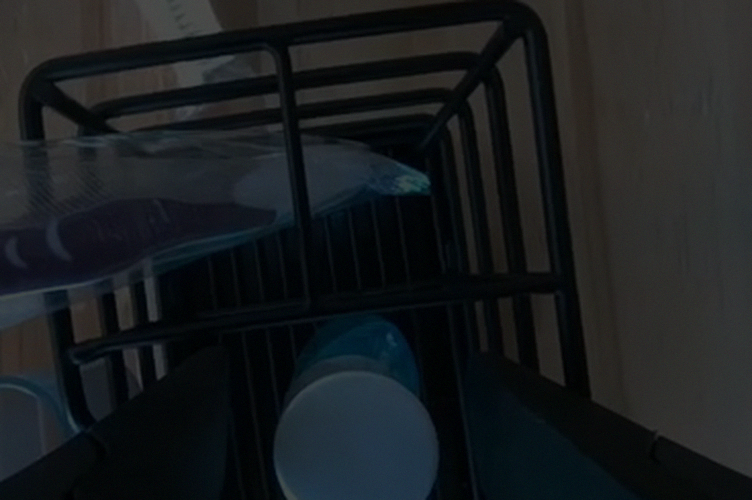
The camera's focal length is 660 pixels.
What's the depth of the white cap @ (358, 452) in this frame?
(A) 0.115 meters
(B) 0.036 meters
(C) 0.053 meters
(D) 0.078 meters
(D)
